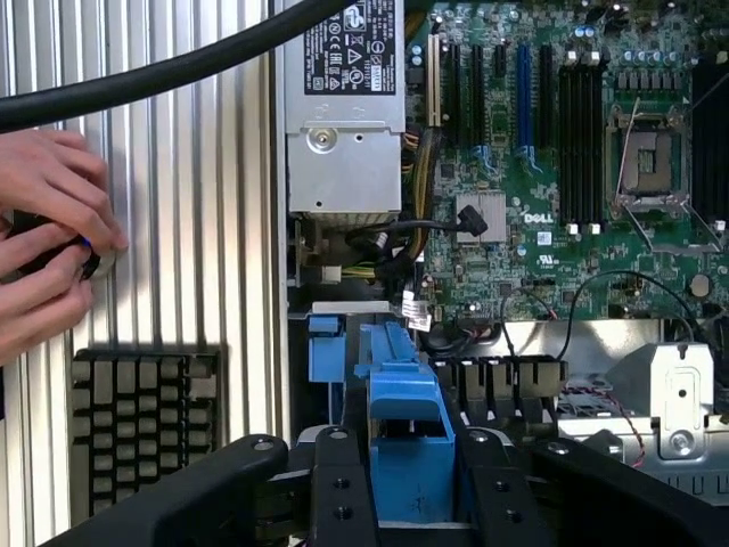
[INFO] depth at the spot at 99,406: 15 inches
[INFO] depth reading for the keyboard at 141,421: 15 inches
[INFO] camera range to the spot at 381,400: 5 inches
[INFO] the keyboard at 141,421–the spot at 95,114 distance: 11 inches
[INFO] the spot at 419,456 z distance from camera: 4 inches
